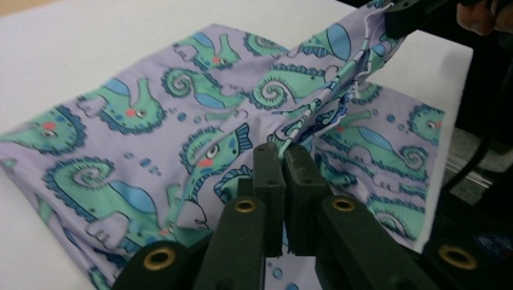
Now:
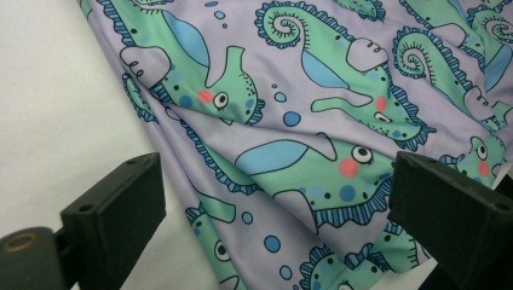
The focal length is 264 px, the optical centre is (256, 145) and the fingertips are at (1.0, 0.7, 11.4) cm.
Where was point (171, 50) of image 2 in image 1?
[124, 210]
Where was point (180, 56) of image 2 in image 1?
[132, 212]
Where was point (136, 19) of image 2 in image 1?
[91, 199]
